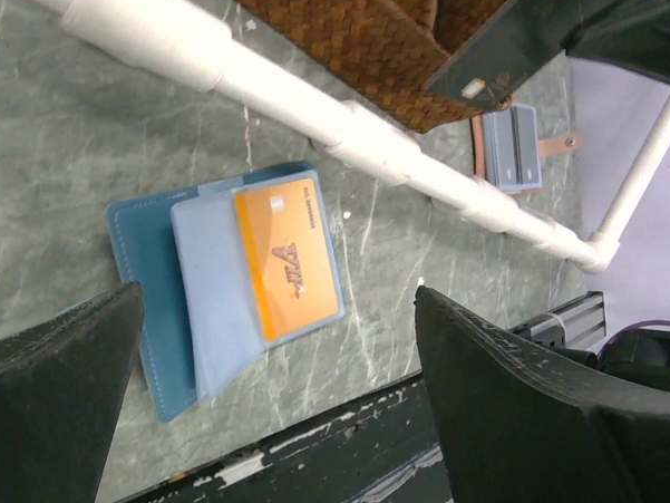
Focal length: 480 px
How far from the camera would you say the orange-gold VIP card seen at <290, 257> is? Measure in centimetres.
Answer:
In camera coordinates, the orange-gold VIP card seen at <290, 257> has a depth of 28.3 centimetres.
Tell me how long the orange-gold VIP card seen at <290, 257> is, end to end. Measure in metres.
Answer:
At its longest, the orange-gold VIP card seen at <290, 257> measures roughly 0.086 metres.
